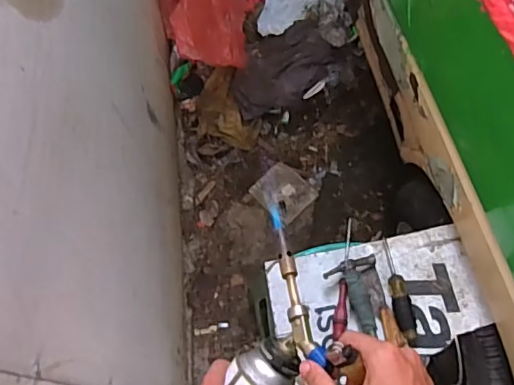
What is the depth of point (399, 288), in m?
0.942
